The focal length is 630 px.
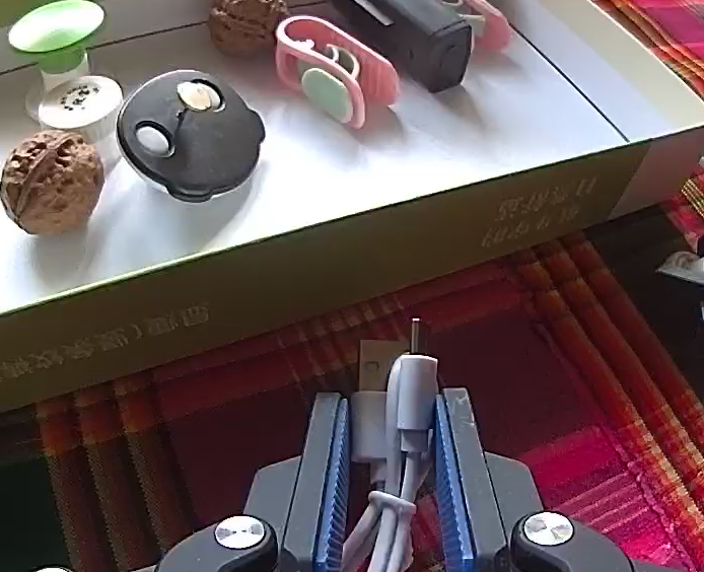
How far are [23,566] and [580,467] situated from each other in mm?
129

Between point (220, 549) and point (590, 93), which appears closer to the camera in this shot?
point (220, 549)

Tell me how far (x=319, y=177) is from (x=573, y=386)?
0.09 metres

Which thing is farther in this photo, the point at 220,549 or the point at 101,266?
the point at 101,266

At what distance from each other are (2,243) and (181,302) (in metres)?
0.07

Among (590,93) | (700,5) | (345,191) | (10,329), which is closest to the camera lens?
(10,329)

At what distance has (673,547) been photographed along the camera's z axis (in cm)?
12.5

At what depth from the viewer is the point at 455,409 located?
11.0cm

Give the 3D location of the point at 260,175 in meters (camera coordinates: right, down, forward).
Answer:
(-0.027, -0.032, 0.180)

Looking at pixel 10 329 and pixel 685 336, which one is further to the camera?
pixel 685 336

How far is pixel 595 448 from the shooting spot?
0.459 feet

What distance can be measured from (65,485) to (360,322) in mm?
82

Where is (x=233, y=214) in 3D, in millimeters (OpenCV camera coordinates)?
(-33, -20, 170)

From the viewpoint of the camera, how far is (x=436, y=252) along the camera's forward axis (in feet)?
0.50

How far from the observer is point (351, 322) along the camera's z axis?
15.6 cm

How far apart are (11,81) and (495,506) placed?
0.706 feet

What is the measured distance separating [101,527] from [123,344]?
4.1 centimetres

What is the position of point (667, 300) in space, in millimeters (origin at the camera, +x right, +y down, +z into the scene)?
(82, 5, 148)

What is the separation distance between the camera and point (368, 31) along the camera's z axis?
21.3 cm

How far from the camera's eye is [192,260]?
0.12 metres

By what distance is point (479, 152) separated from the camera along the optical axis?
0.639 feet

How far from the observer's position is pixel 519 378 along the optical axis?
15.0 cm

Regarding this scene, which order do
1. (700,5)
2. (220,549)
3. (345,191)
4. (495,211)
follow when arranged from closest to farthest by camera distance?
1. (220,549)
2. (495,211)
3. (345,191)
4. (700,5)
